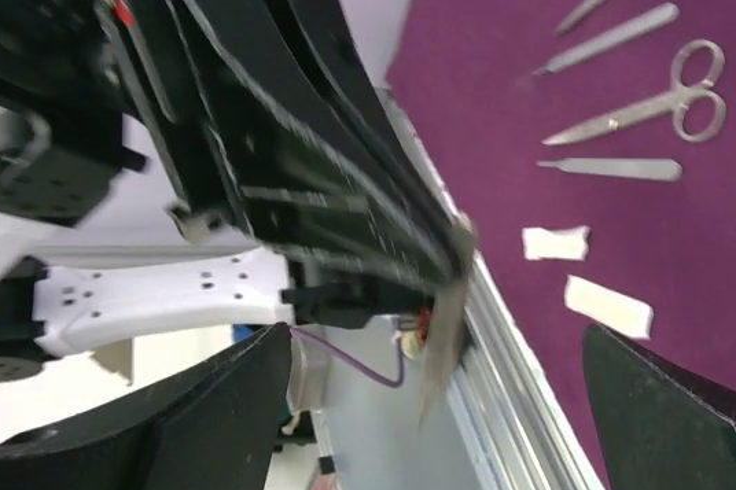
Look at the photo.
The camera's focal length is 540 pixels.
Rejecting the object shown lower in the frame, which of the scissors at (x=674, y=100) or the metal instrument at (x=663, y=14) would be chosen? The metal instrument.
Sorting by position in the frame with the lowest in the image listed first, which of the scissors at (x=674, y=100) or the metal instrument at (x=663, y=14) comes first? The scissors.
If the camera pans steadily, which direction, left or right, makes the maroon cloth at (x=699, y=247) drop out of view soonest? Left.
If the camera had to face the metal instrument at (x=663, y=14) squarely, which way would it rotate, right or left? Right.
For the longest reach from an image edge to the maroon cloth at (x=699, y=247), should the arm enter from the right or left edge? Left.
